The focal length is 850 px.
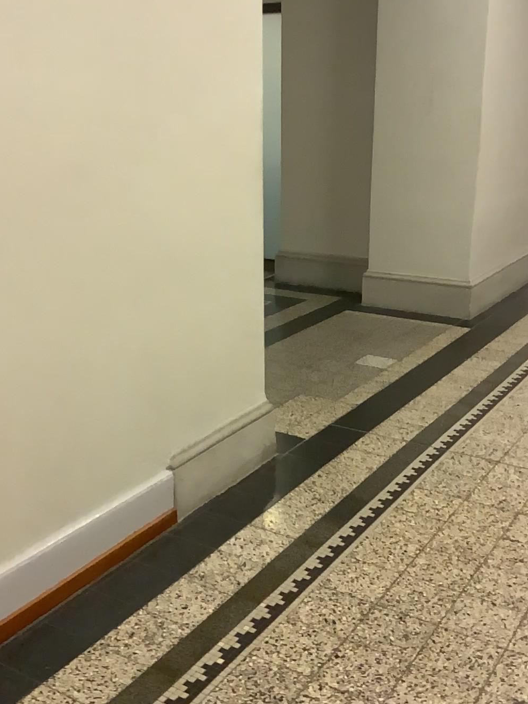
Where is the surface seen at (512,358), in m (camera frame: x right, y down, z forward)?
(1.42, 0.04, 4.84)

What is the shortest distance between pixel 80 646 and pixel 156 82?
5.71 feet

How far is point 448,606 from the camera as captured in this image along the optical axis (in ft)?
8.56

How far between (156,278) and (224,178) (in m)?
0.54

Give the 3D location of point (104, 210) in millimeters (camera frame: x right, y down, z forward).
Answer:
(-492, -437, 2619)

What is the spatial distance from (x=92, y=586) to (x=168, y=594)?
246 millimetres

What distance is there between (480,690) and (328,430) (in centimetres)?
178

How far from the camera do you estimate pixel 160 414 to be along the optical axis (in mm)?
3043

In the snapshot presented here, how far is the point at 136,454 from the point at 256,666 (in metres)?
0.89

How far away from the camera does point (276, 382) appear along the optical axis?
4494 millimetres

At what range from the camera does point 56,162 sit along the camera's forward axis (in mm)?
2419

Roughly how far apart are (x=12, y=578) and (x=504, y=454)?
7.00ft

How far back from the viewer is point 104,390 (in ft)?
9.05

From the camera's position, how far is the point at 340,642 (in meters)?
2.45

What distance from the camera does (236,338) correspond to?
11.3 feet

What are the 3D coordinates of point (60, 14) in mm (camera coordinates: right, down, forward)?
(-563, -932, 2341)

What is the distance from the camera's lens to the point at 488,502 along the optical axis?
3250mm

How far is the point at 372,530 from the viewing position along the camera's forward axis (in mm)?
3063
